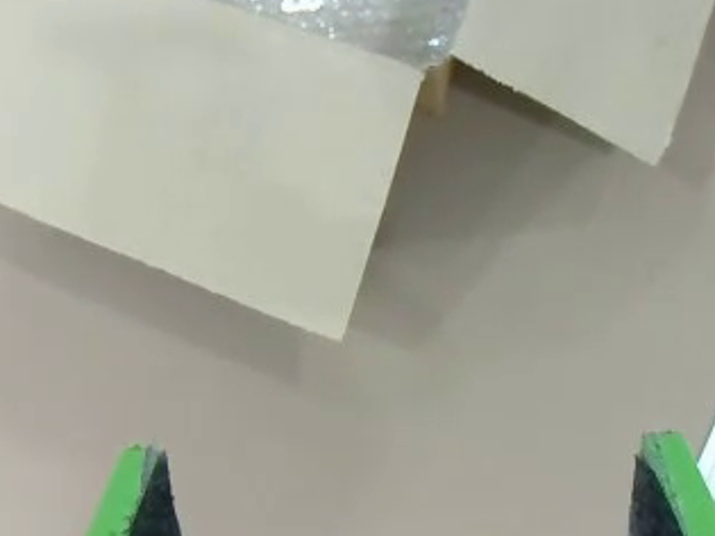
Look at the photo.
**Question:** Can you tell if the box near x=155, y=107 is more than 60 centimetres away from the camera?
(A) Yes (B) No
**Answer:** B

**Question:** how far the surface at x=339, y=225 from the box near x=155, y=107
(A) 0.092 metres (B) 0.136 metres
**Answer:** A

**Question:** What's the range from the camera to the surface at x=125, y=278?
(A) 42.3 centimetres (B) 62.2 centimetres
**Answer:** A

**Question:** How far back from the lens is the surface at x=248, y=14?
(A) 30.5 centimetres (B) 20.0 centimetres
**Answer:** A

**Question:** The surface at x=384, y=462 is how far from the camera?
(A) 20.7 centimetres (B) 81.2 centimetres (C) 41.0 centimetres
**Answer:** C

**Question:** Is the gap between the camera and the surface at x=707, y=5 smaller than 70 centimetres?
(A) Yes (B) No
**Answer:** A

